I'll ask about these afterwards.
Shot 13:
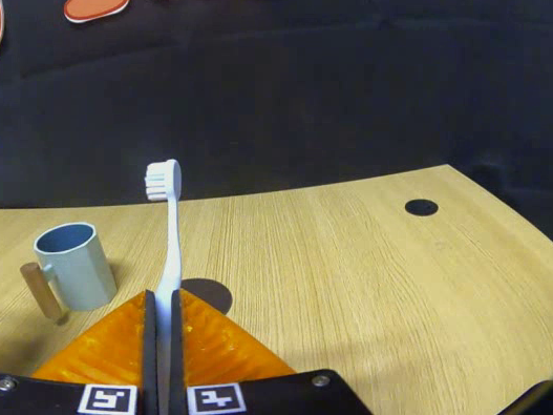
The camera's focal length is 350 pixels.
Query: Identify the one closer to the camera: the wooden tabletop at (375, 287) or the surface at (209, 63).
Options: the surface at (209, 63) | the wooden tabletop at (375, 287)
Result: the wooden tabletop at (375, 287)
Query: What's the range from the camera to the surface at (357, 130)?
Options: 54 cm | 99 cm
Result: 54 cm
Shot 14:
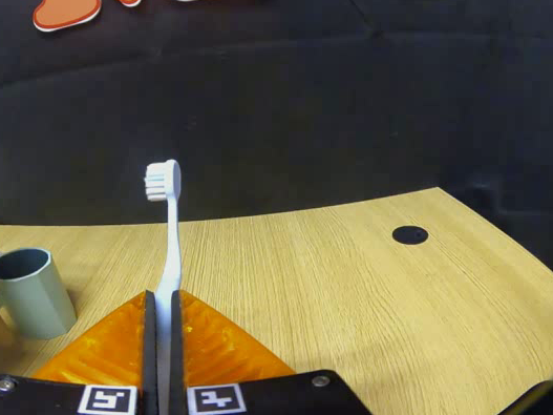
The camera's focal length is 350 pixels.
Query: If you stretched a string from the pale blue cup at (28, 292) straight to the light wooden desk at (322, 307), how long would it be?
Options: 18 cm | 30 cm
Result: 30 cm
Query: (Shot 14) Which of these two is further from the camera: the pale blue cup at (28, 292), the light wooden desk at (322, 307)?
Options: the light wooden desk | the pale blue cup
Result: the light wooden desk
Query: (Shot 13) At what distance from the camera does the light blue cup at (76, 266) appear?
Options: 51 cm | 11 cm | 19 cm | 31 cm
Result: 31 cm
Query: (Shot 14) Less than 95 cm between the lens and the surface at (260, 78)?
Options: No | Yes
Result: Yes
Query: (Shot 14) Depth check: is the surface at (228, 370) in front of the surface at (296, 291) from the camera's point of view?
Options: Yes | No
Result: Yes
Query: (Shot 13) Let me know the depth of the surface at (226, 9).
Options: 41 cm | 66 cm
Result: 41 cm
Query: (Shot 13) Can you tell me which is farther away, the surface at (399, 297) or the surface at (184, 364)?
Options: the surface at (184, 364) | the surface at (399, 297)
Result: the surface at (399, 297)
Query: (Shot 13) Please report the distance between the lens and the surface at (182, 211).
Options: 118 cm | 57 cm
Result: 57 cm
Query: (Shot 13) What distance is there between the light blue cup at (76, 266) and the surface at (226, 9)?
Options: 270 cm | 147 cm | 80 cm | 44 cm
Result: 44 cm
